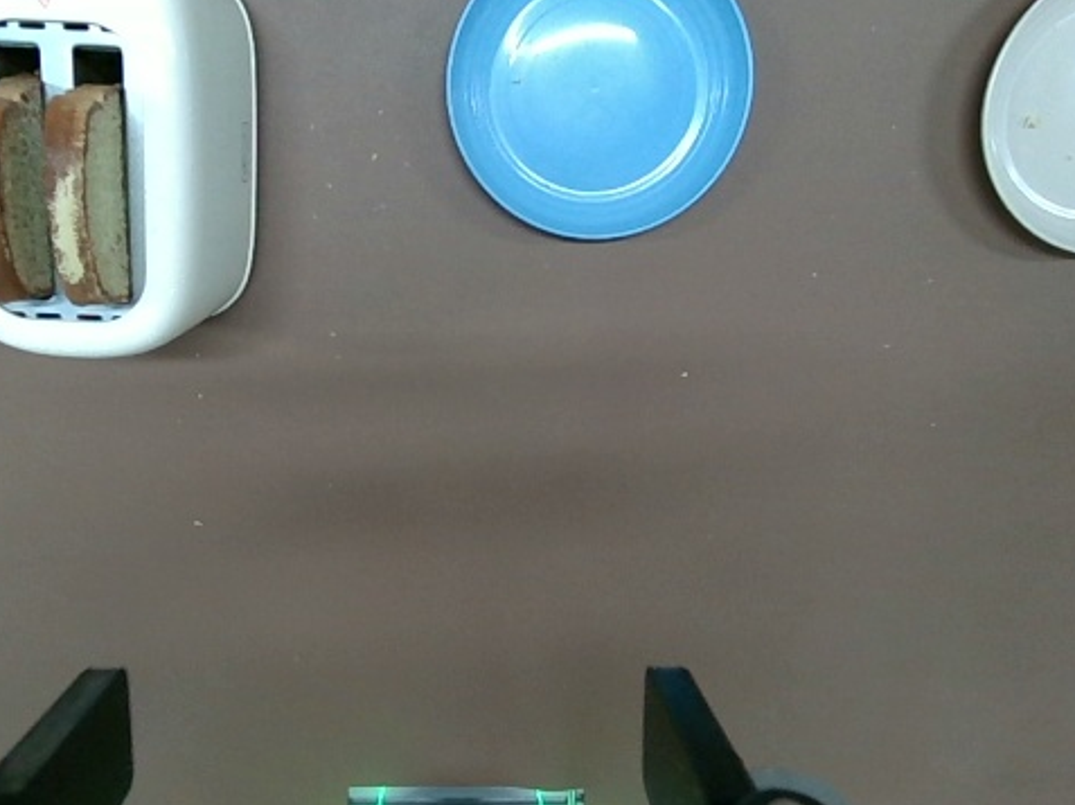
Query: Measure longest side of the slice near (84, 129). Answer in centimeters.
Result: About 10.2 centimeters.
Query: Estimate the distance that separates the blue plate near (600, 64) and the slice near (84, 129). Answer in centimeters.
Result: They're about 33.5 centimeters apart.
